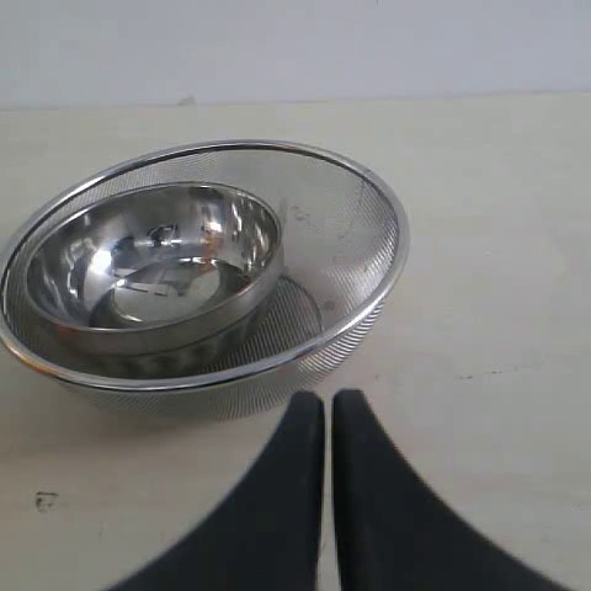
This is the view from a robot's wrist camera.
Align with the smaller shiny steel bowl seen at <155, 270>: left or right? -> Left.
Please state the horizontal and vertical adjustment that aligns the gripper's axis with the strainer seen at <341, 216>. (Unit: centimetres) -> Right 0.7 cm / down 2.2 cm.
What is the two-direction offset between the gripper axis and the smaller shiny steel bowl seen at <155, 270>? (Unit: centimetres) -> Left 9.5 cm / down 4.4 cm.
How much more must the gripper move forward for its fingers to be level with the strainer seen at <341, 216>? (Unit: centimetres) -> ~24.5 cm.
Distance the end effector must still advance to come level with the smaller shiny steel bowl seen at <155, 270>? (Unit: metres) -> ~0.212 m.
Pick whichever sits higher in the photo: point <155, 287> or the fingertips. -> Point <155, 287>.
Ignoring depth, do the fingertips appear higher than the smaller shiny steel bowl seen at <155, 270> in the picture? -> No.
